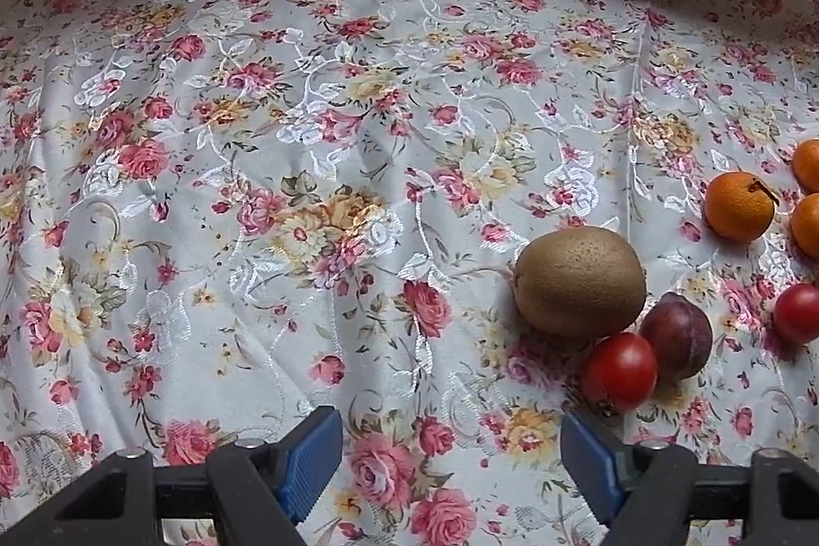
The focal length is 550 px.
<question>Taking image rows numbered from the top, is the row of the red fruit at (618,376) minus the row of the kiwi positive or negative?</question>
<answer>positive</answer>
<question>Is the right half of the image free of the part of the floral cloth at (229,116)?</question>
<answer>yes</answer>
